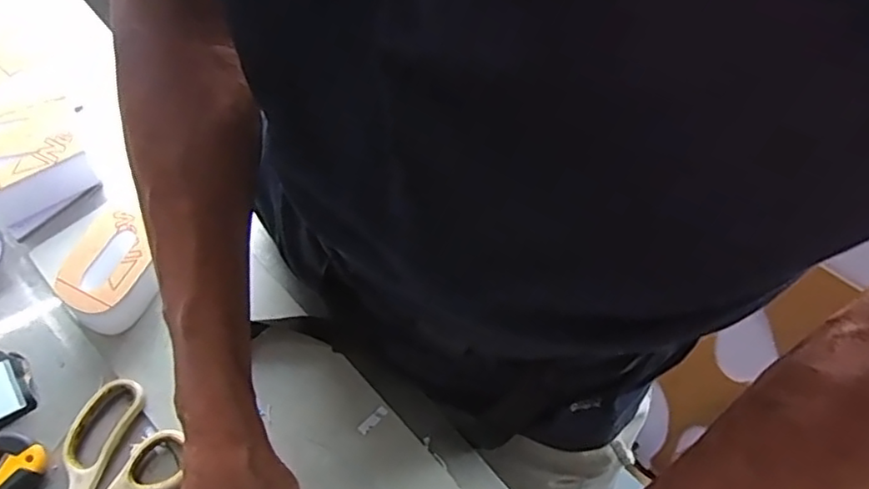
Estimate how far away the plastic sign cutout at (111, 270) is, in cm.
46.1
